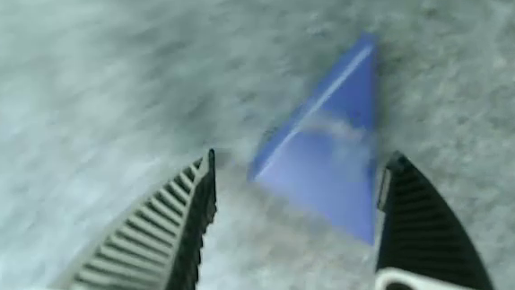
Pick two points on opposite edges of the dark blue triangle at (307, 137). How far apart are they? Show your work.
Actual span ≈ 3.2 cm
Edges: (269, 137), (375, 139)
Span in pixels = √((375 - 269)² + (139 - 137)²) = 106 px
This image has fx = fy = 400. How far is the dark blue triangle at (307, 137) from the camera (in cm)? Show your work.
Distance = focal length × actual span / span in pixels = 400 × 3.2 / 106 = 12.1 cm
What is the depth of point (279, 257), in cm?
14.1
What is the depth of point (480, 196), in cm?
13.3
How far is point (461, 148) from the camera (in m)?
0.126
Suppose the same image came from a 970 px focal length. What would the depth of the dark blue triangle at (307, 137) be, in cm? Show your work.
Distance = focal length × actual span / span in pixels = 970 × 3.2 / 106 = 29.3 cm
